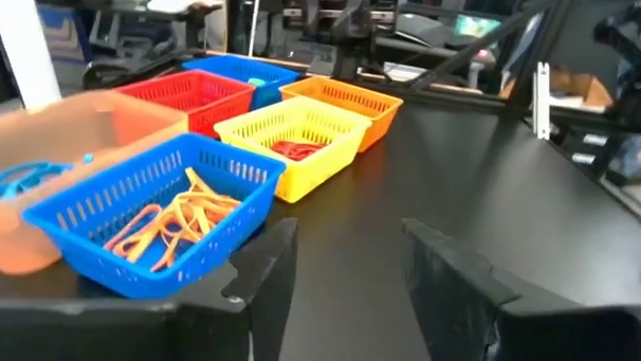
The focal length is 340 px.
The gap from the gripper tips to the blue basket at (85,214) is around 22.8 cm.
Aligning the TCP with the orange basket at (373,105) requires a shift to the right.
Compared with the jaws, the yellow basket at (303,121) is off to the left.
Ignoring sideways offset, the orange basket at (373,105) is ahead of the fingertips along the approach axis by 43.5 cm.
